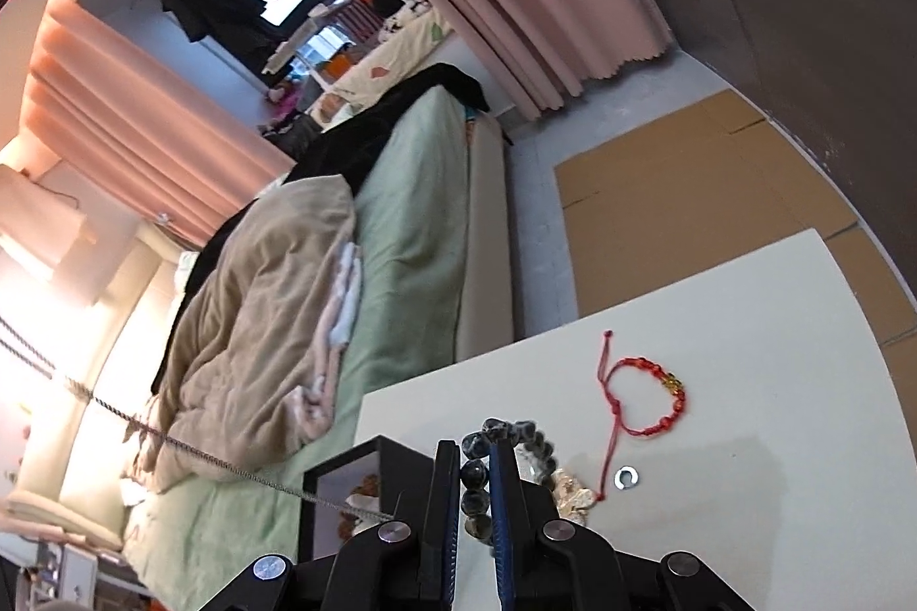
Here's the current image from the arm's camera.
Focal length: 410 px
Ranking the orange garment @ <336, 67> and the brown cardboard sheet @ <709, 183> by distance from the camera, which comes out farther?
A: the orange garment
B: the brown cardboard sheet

A

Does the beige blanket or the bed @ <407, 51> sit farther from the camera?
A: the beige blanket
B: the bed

B

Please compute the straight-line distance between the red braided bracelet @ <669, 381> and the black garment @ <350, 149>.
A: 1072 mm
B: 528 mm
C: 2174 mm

A

